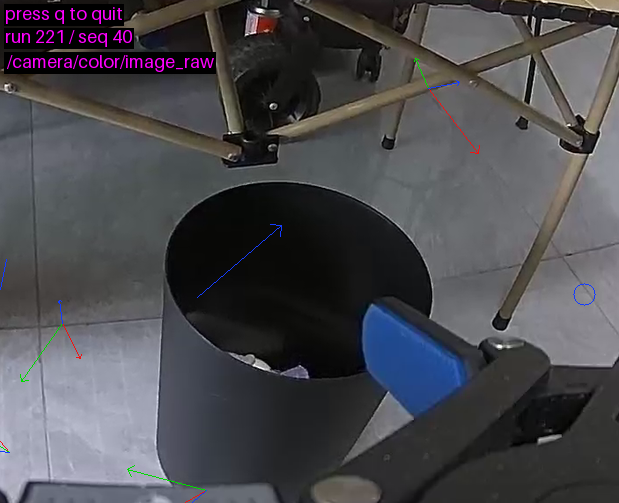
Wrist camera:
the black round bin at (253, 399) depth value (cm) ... 46.7
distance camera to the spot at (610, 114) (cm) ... 148.8
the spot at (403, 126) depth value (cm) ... 124.7
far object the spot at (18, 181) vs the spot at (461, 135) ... spot at (461, 135)
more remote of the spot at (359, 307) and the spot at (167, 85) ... spot at (167, 85)
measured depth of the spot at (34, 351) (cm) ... 72.3
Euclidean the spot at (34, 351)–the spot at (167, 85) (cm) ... 65.4
